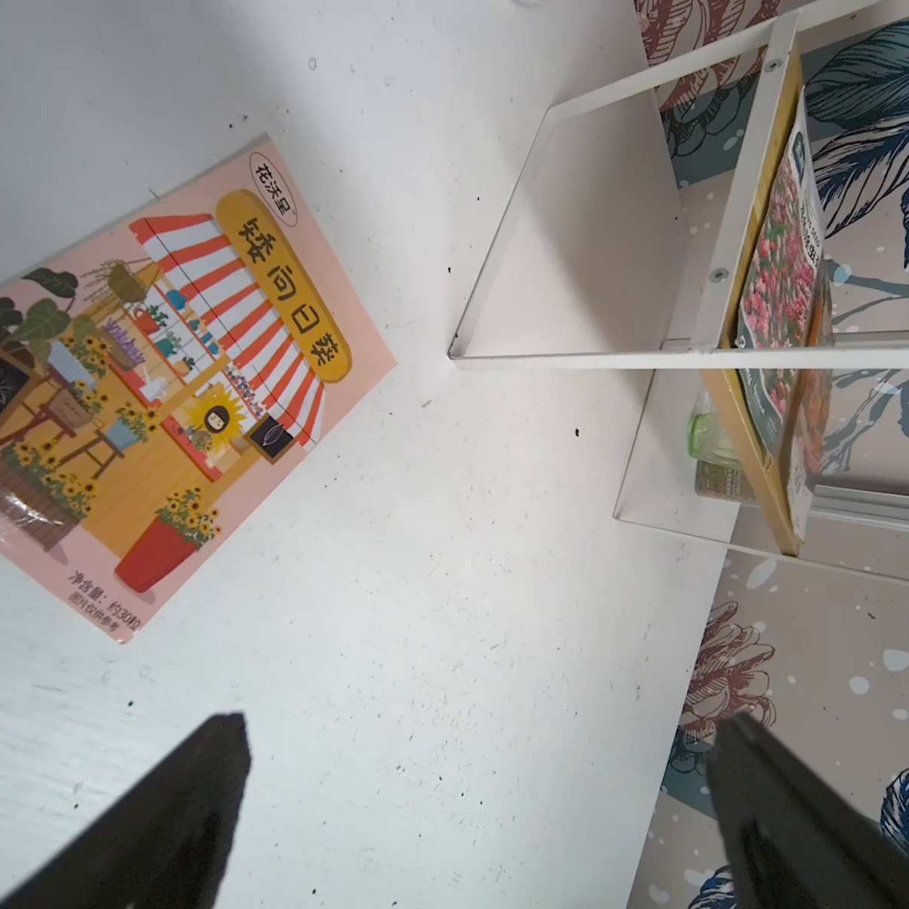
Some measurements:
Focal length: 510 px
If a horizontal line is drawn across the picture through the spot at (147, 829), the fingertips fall above it.
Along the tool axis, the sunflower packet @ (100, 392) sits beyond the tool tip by 11.4 cm.
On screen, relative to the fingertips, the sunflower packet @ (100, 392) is higher.
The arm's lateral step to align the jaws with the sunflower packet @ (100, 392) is 14.1 cm to the left.
